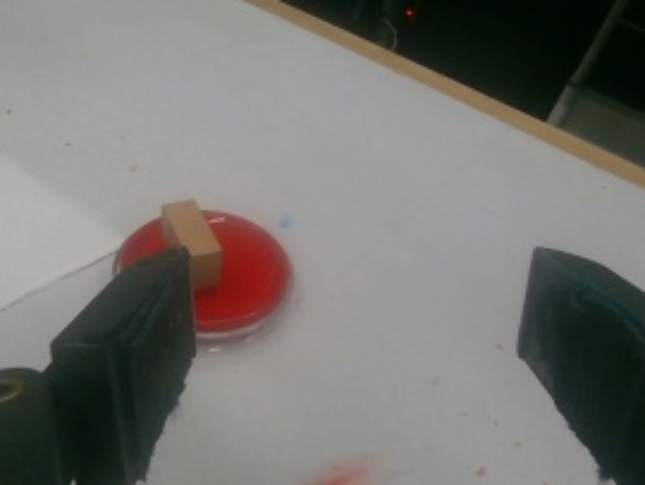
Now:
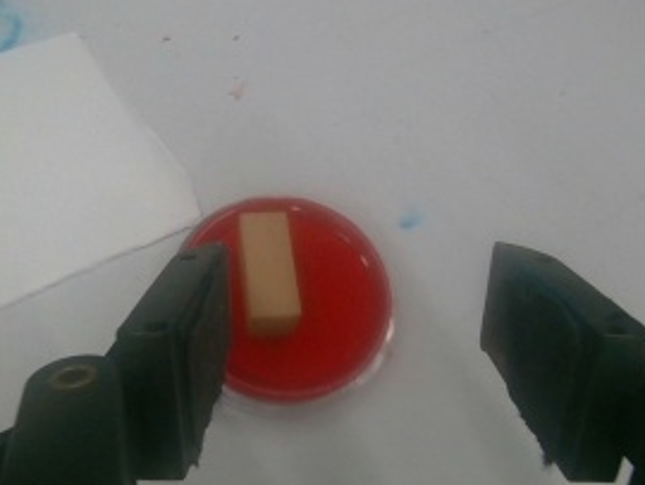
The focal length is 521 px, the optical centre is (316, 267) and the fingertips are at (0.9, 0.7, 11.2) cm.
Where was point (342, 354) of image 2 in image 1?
[259, 293]
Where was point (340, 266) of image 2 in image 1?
[246, 246]
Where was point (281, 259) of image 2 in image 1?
[200, 226]
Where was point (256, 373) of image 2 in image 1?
[200, 313]
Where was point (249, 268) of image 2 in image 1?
[178, 233]
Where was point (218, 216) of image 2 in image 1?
[143, 227]
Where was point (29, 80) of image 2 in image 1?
out of view
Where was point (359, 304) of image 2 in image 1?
[265, 267]
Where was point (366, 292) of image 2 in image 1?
[269, 262]
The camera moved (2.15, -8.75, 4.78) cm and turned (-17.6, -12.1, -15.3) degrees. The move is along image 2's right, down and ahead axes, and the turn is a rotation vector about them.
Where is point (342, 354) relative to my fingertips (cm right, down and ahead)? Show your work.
Match in image 1: (259, 293)
Lens distortion: small
With the camera's turn undone = (259, 293) rotated by (17.6, 12.1, 15.3) degrees = (386, 130)
Shift in y = 130 − 354 = -224 px
Pixels from centre = 130 − 267 = -137 px
Depth = (focal length × move down − pixels from centre × move ahead) / shift = (521 × (-8.75) − (-137) × 4.78) / (-224) = (-4558.75 − (-654.86)) / (-224) = -3903.89 / (-224) = 17.4 cm
Right of the camera = (x − centre x) × depth / focal length = (342 − 316) × 17.4 / 521 = 0.9 cm
Down from the camera = (y − centre y) × depth / focal length = (354 − 267) × 17.4 / 521 = 2.9 cm
From the fingertips = (right, down, depth) − fingertips = (0.9, 2.9, 17.4) − (0.9, 0.7, 11.2) = (0.0, 2.2, 6.2) cm
Between the fingers? no
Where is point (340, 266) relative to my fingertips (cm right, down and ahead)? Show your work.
Match in image 1: (246, 246)
Lens distortion: small
With the camera's turn undone = (246, 246) rotated by (17.6, 12.1, 15.3) degrees = (386, 76)
Shift in y = 76 − 266 = -190 px
Pixels from centre = 76 − 267 = -191 px
Depth = (focal length × move down − pixels from centre × move ahead) / shift = (521 × (-8.75) − (-191) × 4.78) / (-190) = (-4558.75 − (-912.98)) / (-190) = -3645.77 / (-190) = 19.2 cm
Right of the camera = (x − centre x) × depth / focal length = (340 − 316) × 19.2 / 521 = 0.9 cm
Down from the camera = (y − centre y) × depth / focal length = (266 − 267) × 19.2 / 521 = 0.0 cm
From the fingertips = (right, down, depth) − fingertips = (0.9, 0.0, 19.2) − (0.9, 0.7, 11.2) = (0.0, -0.7, 8.0) cm
Between the fingers? no
